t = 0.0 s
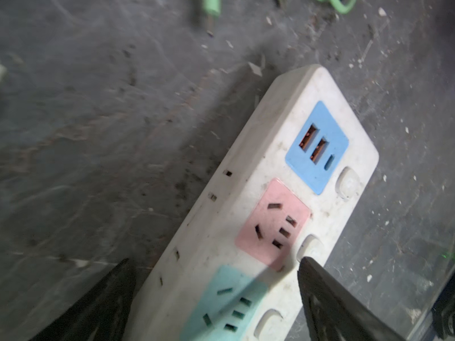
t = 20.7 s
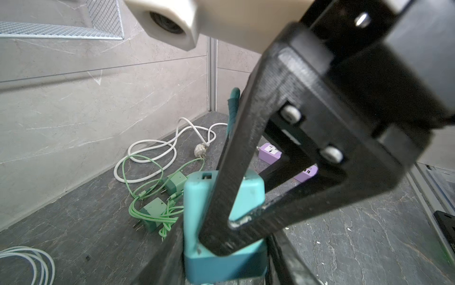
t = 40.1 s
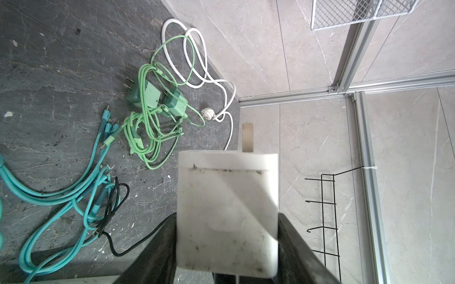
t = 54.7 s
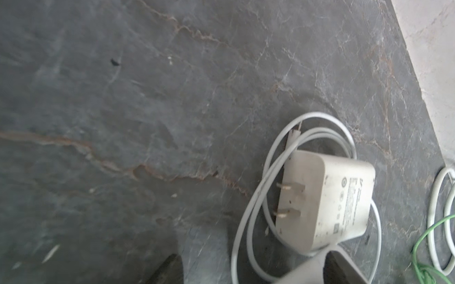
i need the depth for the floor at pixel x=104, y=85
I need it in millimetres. 88
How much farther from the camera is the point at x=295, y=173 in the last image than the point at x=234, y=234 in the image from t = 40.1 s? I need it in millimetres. 46
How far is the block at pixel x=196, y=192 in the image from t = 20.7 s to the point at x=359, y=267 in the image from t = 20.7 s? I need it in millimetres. 353
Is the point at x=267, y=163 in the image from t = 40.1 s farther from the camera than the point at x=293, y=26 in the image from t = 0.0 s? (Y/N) N
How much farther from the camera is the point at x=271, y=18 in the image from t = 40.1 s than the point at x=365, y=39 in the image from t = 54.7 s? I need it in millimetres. 224
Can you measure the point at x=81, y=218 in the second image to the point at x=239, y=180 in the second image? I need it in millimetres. 404
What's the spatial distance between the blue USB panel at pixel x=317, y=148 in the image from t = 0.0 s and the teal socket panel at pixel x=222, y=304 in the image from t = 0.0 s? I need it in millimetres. 84
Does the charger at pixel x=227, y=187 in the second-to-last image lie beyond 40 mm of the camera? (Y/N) Y
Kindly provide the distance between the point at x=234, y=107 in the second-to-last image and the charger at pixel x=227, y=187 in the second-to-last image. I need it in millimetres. 636
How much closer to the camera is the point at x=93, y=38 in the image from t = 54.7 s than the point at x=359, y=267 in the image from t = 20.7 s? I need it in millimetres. 180
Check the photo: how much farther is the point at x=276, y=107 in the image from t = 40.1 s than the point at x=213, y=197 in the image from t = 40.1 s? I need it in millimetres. 666
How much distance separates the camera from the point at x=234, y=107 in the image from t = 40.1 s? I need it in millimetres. 701
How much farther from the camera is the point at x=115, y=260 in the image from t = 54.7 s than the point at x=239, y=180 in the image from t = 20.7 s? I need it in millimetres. 29
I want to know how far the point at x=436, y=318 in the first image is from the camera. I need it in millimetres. 310
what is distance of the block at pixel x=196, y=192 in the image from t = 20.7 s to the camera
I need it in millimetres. 75
